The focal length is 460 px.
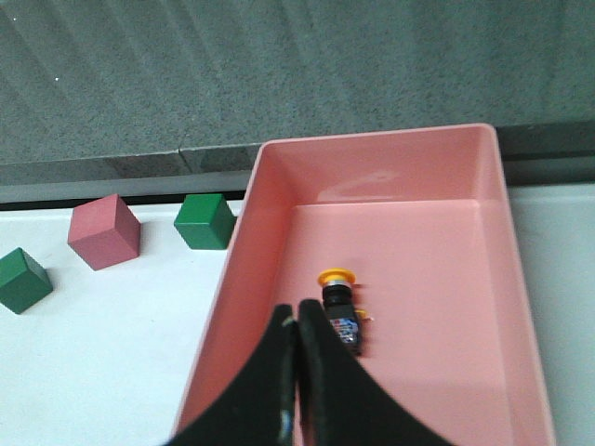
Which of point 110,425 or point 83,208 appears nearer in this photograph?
point 110,425

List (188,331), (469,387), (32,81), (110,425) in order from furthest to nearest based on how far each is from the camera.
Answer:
(32,81) → (188,331) → (110,425) → (469,387)

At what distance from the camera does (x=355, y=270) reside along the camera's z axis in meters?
0.481

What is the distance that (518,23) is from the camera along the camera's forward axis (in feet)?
1.847

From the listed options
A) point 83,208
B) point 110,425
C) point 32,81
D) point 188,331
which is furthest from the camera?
point 32,81

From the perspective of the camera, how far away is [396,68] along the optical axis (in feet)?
1.829

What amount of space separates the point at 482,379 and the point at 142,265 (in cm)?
39.4

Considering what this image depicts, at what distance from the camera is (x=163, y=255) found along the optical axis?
1.857 ft

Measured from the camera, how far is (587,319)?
39.9 cm

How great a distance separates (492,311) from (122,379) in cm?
36.5

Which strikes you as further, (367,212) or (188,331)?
(367,212)

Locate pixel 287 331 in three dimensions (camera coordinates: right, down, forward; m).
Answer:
(-0.001, 0.025, 0.096)

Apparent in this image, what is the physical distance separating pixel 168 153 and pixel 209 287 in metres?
0.166

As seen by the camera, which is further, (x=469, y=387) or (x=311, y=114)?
(x=311, y=114)

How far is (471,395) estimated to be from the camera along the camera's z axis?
37.2cm

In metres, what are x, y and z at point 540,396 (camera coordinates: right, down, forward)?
(0.149, 0.111, 0.279)

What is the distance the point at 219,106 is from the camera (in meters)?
0.585

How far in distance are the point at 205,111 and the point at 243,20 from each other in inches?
9.55

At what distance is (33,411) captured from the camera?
0.467 metres

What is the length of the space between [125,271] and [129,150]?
0.148 metres

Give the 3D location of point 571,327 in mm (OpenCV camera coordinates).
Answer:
(238, 99, 397)

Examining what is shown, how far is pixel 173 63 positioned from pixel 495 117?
0.469 metres

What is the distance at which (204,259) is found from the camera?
0.546 meters
